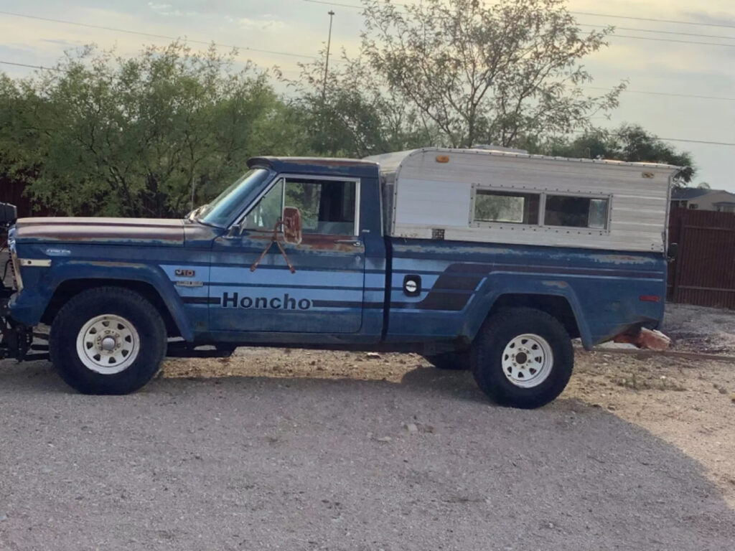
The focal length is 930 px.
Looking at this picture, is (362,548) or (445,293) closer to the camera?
(362,548)

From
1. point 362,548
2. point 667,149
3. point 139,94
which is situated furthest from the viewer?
point 667,149

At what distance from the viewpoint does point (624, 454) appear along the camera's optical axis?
711cm

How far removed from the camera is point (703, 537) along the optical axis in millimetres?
5605

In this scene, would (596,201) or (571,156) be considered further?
(571,156)

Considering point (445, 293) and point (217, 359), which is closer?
point (445, 293)

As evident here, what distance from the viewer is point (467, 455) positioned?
6.75m

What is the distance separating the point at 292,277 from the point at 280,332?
1.61 feet

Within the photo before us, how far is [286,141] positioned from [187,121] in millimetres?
1800

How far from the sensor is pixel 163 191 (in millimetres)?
15789

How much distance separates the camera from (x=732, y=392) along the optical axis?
9.70 metres

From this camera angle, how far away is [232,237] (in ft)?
25.5

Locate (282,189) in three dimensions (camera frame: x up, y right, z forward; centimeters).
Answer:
(74, -73, 796)

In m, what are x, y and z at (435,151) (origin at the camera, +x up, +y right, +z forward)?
(1.07, 0.58, 7.96)

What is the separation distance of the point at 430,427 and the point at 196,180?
9.43 m

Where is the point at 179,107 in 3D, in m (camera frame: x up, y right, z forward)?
(2.77, -3.12, 15.36)

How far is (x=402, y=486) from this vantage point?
19.8 ft

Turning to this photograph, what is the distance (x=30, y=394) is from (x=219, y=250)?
75.5 inches

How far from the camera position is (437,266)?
8.05 meters

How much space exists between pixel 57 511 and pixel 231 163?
1113 centimetres

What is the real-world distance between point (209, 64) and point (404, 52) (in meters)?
3.37

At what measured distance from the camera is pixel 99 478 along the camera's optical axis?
565 cm

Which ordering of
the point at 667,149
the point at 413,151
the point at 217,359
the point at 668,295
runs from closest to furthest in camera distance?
the point at 413,151, the point at 217,359, the point at 668,295, the point at 667,149
